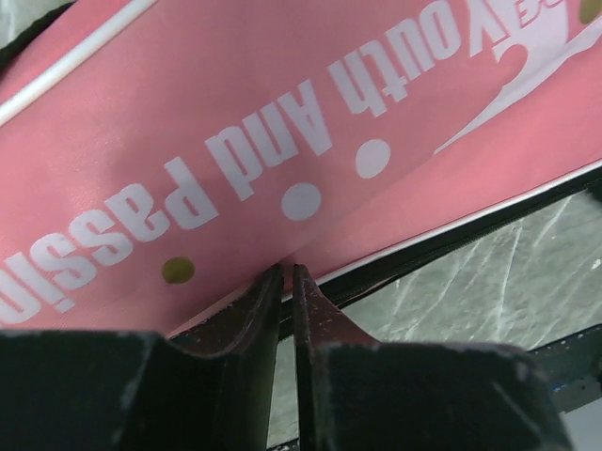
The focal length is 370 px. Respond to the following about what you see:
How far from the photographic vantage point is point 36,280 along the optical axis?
115 millimetres

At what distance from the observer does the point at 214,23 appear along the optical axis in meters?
0.099

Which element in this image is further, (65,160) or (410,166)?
(410,166)

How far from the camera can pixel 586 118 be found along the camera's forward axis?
6.29 inches

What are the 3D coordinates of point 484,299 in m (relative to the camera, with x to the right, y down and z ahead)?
(0.114, 0.044, 0.225)

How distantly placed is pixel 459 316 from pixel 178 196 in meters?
0.185

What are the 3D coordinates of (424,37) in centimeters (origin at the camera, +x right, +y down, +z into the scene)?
(3.9, -6.0, 11.4)

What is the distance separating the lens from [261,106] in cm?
11.2

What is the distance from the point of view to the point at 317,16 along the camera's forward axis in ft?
0.345

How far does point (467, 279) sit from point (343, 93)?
0.470ft

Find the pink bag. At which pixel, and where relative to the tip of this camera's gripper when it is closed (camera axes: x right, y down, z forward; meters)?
[282, 122], offset (0.001, -0.051, -0.034)

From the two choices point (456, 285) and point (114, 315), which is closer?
point (114, 315)

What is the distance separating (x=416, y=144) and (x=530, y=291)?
172mm

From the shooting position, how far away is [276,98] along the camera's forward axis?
112 mm

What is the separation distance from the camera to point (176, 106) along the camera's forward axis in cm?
10.6

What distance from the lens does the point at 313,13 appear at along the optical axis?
105 millimetres

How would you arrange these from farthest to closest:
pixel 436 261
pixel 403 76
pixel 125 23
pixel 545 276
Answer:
1. pixel 545 276
2. pixel 436 261
3. pixel 403 76
4. pixel 125 23
